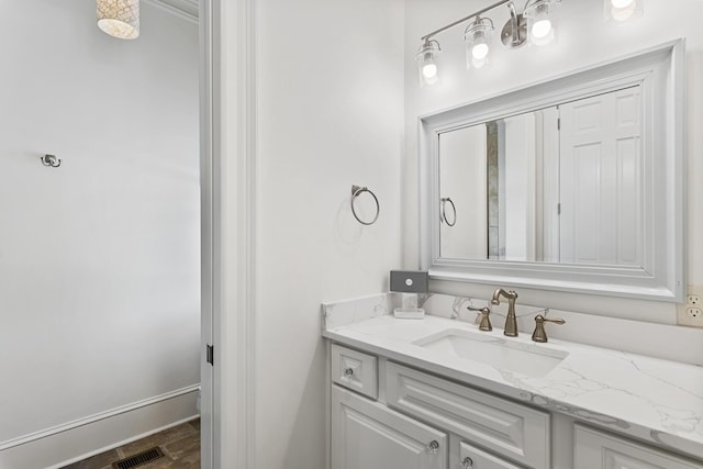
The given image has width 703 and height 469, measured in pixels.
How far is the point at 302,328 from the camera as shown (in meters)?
1.31

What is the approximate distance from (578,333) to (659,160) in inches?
25.0

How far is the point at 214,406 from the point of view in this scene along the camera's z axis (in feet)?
3.68

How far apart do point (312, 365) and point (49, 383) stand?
61.6 inches

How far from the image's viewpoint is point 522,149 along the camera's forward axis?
1.41m

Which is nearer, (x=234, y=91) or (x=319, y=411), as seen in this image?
(x=234, y=91)

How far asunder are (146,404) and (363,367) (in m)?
1.70

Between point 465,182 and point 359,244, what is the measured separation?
575mm

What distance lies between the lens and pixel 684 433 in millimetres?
657

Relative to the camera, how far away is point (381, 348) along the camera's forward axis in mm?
1147

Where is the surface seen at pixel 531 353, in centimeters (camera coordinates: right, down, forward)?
(64, 42, 122)

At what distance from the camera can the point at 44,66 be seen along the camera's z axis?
1.81 meters

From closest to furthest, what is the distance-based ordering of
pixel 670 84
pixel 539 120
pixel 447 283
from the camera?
pixel 670 84 < pixel 539 120 < pixel 447 283

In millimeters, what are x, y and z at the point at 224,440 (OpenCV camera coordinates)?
(-412, 671, 1107)

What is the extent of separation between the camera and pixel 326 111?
141cm

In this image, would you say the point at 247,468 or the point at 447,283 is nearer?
the point at 247,468

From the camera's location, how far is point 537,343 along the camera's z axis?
1.23m

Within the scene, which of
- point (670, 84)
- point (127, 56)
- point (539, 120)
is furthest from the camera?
point (127, 56)

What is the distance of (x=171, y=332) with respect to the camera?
2268 mm

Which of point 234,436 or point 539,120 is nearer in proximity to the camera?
point 234,436

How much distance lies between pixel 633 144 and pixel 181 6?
2.66 meters

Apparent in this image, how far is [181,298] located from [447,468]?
1.96m

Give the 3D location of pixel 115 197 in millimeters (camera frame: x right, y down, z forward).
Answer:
(-1410, -224, 2039)
